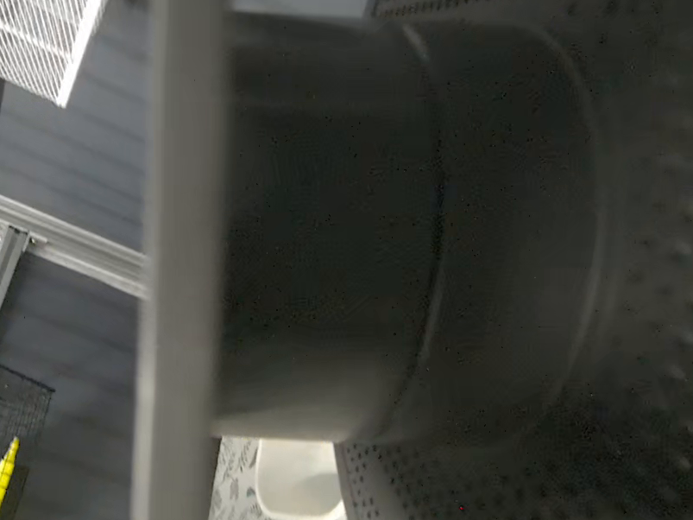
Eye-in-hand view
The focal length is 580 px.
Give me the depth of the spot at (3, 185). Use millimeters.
Roughly 721 mm from the viewpoint.
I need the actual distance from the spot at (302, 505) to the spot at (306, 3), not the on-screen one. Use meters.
Roughly 0.404 m in a straight line.
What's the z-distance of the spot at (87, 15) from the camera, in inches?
Roughly 13.4 in.
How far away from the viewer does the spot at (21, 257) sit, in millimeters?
The camera is 764 mm from the spot at (21, 257).
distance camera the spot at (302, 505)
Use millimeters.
I'd estimate 530 mm.
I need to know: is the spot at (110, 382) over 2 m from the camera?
No
